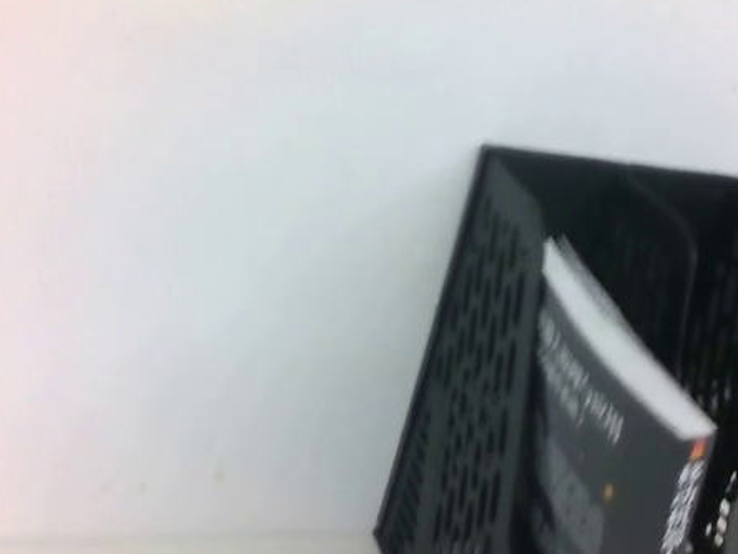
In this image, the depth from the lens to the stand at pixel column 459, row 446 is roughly 53.8 centimetres.
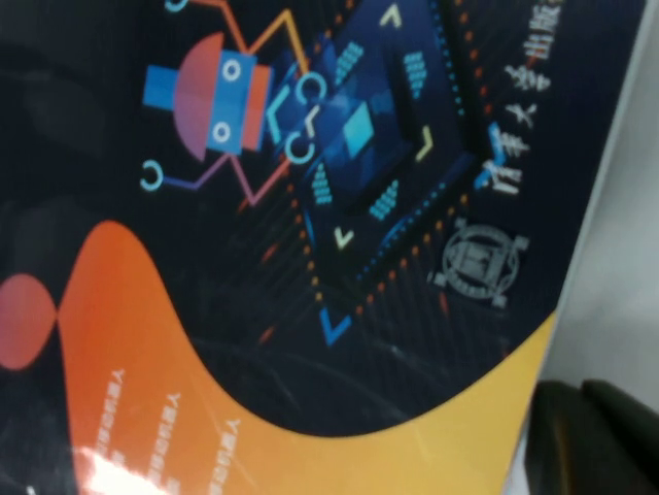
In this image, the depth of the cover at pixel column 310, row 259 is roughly 12.4 centimetres.
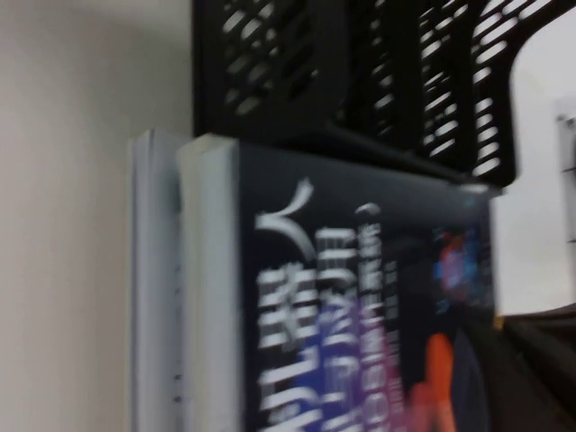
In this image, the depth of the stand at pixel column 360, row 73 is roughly 45.2 centimetres.
